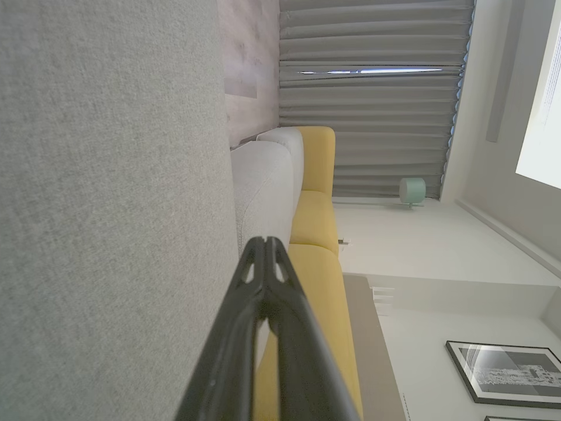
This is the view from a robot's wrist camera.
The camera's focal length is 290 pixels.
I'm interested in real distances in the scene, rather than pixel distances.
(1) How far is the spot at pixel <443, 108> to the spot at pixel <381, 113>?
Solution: Approximately 68.0 cm.
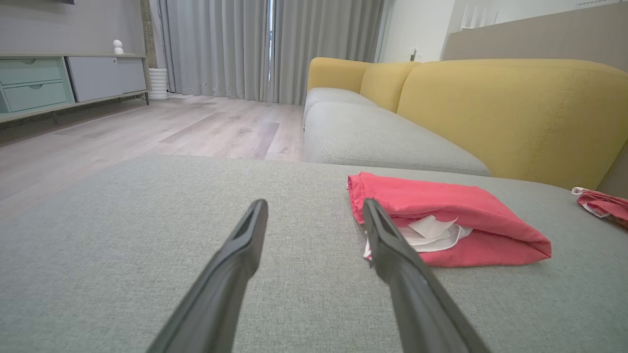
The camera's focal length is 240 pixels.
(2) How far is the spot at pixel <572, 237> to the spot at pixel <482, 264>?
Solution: Approximately 20.0 cm.
